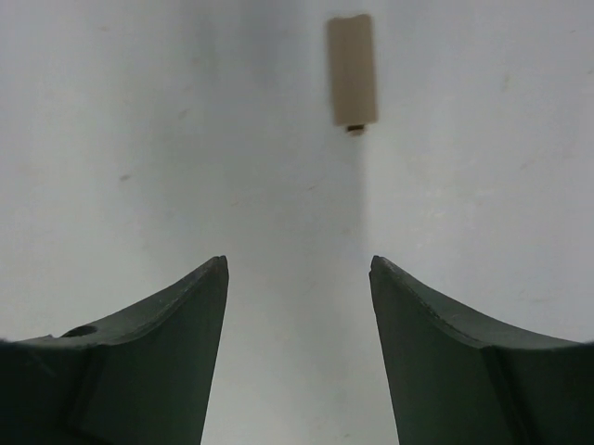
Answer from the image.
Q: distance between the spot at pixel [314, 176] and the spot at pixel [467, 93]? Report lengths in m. 0.094
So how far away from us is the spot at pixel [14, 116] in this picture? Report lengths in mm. 233
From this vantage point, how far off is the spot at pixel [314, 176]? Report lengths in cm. 21.6
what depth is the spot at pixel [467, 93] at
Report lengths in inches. 7.6
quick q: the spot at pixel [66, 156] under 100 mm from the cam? no
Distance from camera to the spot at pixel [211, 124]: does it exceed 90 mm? yes
